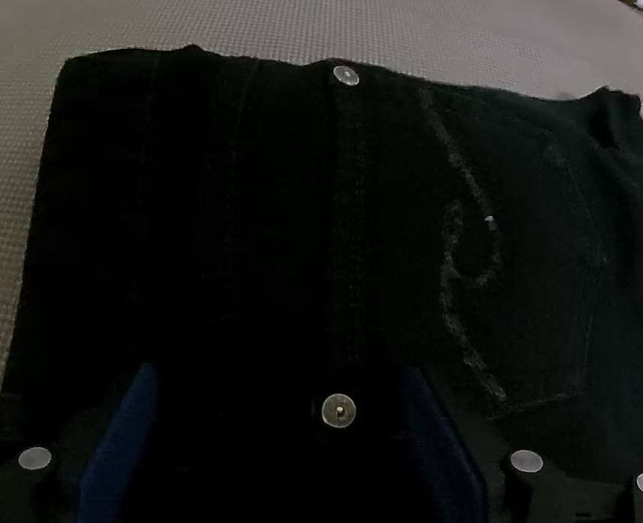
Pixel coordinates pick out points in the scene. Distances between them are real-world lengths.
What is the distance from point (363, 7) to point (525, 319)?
0.223 meters

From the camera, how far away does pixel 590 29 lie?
0.326m

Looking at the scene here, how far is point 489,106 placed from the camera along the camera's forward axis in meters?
0.179

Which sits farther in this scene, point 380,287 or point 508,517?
point 380,287

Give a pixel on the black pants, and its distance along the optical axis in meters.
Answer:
[352, 247], 0.135 meters

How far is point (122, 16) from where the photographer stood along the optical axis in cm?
22.5

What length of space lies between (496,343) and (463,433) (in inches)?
2.39

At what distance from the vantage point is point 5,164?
167 mm

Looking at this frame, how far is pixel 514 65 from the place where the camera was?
0.266 m

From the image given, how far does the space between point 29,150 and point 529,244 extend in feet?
0.689

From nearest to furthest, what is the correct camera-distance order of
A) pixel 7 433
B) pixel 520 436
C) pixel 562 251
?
pixel 7 433 < pixel 520 436 < pixel 562 251

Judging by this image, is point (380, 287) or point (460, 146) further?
point (460, 146)

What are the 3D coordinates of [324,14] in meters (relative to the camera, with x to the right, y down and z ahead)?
(0.005, -0.149, 0.254)

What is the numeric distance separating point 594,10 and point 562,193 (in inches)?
13.01

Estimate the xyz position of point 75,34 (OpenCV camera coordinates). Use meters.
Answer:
(-0.137, -0.128, 0.212)

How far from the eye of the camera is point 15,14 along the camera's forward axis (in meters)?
0.215

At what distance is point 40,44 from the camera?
0.672ft

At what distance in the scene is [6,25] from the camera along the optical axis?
0.209 metres
